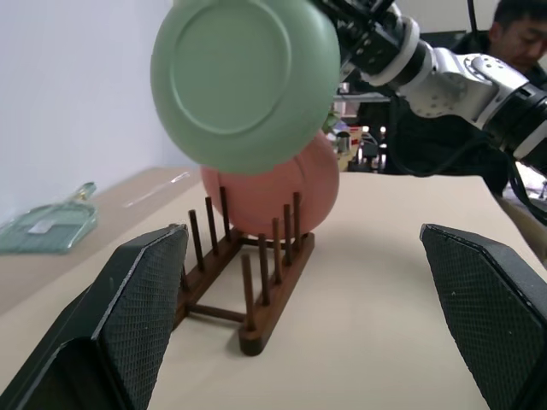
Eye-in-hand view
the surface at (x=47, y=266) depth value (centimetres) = 46
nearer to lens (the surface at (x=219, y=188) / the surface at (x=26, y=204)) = surface at (x=219, y=188)
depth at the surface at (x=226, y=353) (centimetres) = 30
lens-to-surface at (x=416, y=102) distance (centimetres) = 34
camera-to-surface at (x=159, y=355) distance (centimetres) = 8
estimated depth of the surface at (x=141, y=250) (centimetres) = 7
